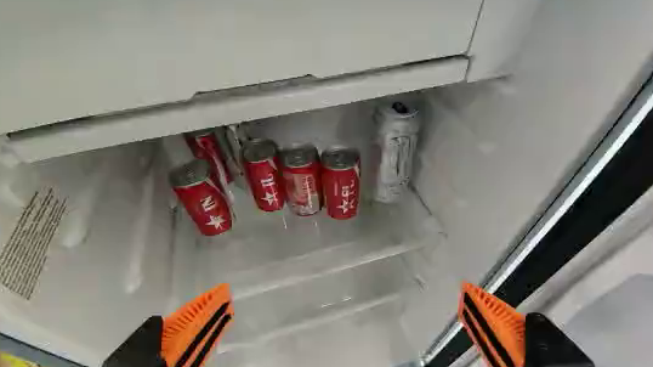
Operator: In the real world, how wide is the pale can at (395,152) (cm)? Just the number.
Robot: 4.7
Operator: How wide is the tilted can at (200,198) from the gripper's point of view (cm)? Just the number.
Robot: 5.2
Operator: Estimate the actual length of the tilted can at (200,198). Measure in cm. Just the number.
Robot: 10.8
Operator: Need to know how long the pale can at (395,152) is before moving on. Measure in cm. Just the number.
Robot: 15.1
